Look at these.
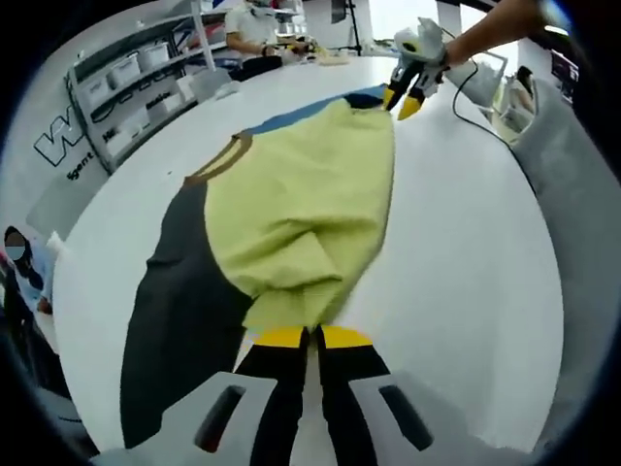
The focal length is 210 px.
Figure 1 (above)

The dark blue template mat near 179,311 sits 13.2 centimeters from the camera.
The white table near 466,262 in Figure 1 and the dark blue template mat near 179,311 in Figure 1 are 23.2 centimeters apart.
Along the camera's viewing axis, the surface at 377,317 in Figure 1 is 11.9 centimeters out.
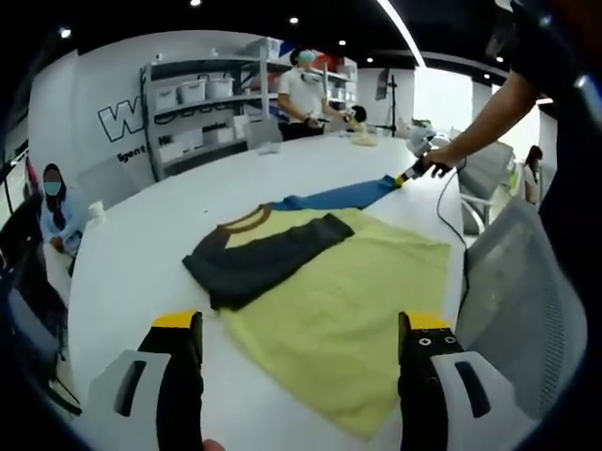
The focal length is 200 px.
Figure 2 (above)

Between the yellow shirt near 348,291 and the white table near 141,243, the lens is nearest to the yellow shirt.
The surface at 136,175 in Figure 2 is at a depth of 172.6 centimeters.
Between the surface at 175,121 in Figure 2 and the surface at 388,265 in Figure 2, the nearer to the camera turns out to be the surface at 388,265 in Figure 2.
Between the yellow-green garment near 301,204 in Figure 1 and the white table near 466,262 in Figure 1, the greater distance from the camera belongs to the yellow-green garment.
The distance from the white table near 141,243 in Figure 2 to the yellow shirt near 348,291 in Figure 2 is 48.1 centimeters.
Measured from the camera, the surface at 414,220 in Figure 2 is 41.7 centimeters away.
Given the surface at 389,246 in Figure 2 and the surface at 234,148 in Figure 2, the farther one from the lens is the surface at 234,148 in Figure 2.
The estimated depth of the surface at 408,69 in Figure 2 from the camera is 364.4 centimeters.
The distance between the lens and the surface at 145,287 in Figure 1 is 15.3 centimeters.
